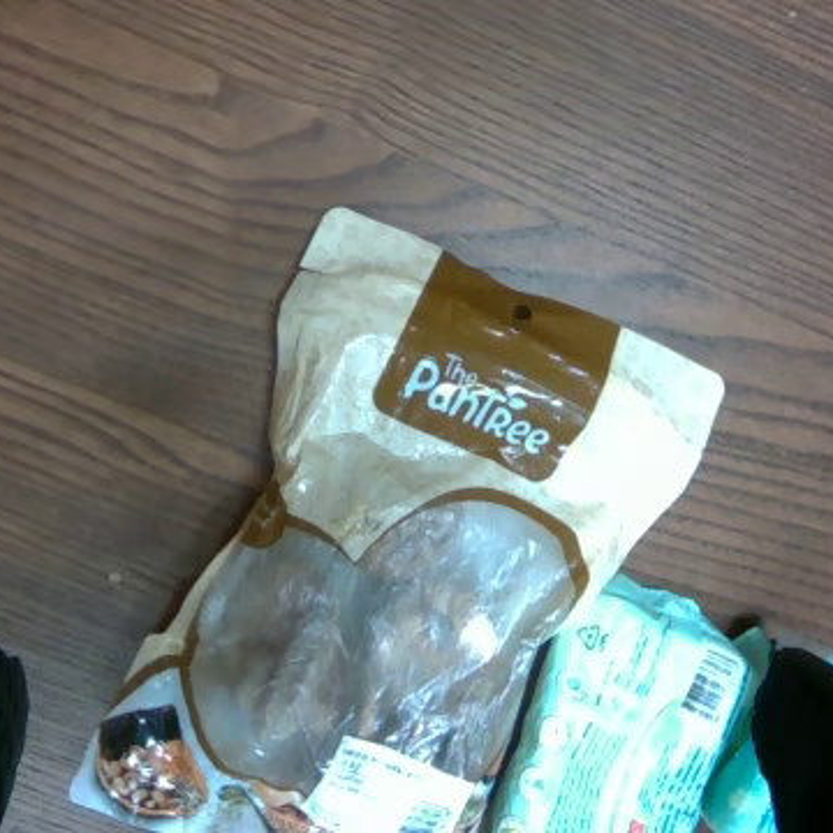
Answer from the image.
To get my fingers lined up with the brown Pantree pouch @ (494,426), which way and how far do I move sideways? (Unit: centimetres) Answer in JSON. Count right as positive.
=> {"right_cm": 3.9}
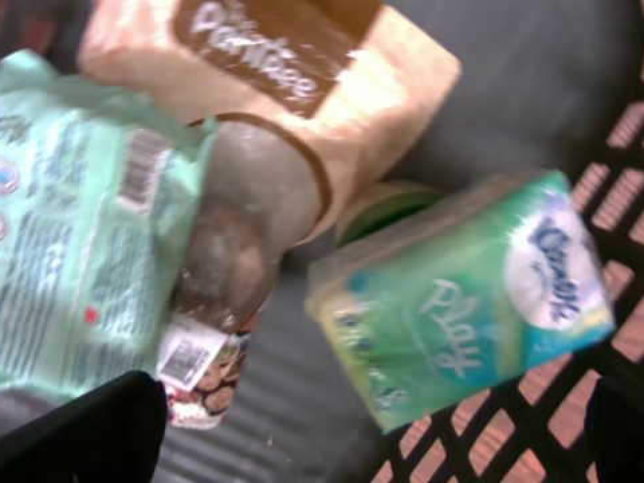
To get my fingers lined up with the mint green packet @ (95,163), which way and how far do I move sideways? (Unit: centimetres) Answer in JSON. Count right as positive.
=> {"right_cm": -9.5}
